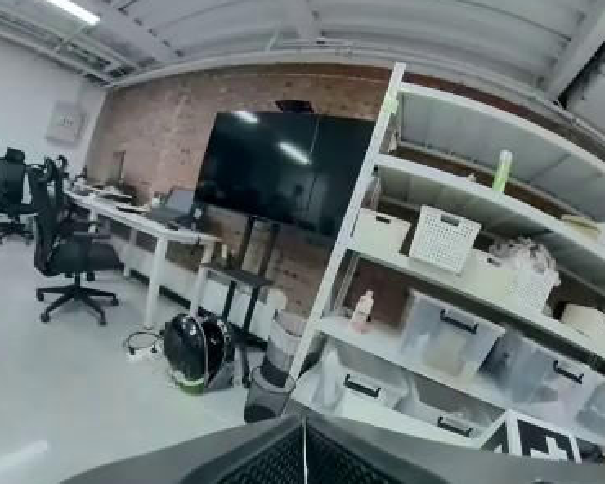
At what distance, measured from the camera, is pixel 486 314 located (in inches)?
54.04

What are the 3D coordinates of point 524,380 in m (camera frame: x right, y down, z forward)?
(0.988, 0.553, 0.742)

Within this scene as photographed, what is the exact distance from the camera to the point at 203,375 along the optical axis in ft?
3.670

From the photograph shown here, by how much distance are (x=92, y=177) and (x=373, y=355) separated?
462.9 cm

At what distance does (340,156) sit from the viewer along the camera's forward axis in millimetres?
1409

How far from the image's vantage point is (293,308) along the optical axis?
1.943 m

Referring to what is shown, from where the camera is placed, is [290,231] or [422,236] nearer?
[422,236]

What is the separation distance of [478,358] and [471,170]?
4.287ft

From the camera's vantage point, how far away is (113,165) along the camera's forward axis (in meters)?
2.484

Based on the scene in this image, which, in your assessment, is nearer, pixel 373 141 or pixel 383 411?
pixel 383 411

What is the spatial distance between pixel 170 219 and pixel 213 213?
51.5 cm

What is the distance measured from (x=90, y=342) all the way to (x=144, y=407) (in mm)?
681

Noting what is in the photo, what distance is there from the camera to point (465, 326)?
0.865 metres

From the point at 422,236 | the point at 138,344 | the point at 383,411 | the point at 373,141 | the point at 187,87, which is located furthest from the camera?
the point at 187,87

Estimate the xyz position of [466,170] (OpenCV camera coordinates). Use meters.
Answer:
(1.138, -0.545, 1.569)

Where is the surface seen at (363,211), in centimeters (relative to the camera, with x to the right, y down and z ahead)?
(28.6, -14.7, 115.8)

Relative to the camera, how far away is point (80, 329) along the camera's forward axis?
1.267 m

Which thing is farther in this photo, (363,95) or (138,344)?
(363,95)

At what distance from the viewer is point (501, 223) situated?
1152 mm

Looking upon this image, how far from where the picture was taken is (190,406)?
3.357 feet

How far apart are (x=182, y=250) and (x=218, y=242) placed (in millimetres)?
511

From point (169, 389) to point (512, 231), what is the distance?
83.71 inches

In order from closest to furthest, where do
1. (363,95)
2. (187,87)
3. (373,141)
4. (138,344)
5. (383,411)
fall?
1. (383,411)
2. (373,141)
3. (138,344)
4. (363,95)
5. (187,87)
